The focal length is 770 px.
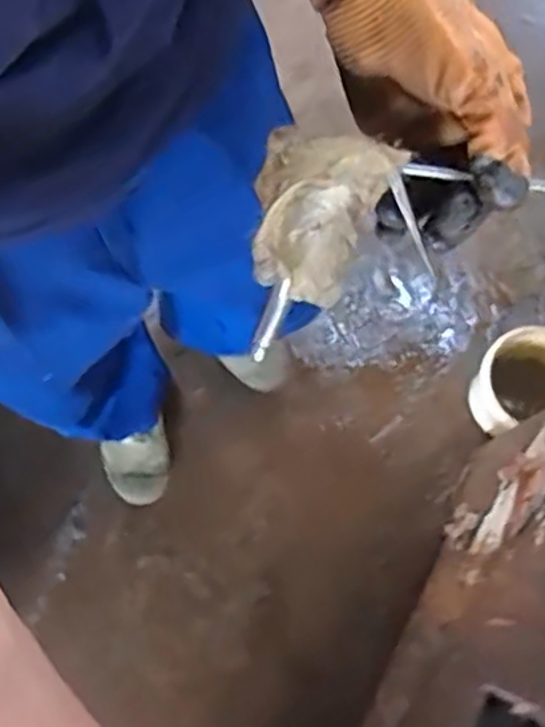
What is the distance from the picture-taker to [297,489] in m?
1.301

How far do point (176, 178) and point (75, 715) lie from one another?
0.363 metres

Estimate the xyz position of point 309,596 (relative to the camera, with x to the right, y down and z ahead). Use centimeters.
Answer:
(5.9, 37.9, 124.7)

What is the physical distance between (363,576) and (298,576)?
0.349 feet

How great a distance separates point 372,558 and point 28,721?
100.7 centimetres

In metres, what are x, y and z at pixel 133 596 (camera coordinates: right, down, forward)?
(-0.224, 0.376, 1.229)

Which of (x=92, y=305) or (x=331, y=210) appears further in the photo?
(x=92, y=305)

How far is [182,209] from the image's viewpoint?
1.880ft

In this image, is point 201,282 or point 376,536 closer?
point 201,282

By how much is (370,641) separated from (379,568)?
116mm

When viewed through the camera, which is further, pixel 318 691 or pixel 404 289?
pixel 404 289

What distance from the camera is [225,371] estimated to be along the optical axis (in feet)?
4.346

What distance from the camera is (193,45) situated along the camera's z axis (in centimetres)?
47.4

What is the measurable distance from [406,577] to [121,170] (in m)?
0.954

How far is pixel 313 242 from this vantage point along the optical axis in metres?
0.387

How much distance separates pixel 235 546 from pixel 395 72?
3.263 feet

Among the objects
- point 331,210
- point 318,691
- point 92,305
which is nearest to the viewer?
point 331,210

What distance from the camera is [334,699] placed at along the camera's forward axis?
1.173 m

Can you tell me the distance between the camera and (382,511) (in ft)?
4.208

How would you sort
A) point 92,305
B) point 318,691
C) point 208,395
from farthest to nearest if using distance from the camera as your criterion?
point 208,395 → point 318,691 → point 92,305

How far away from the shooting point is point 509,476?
903 mm

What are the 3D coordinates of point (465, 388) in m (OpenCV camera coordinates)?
(0.326, 0.043, 1.306)

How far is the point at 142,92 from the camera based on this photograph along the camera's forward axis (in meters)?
0.468
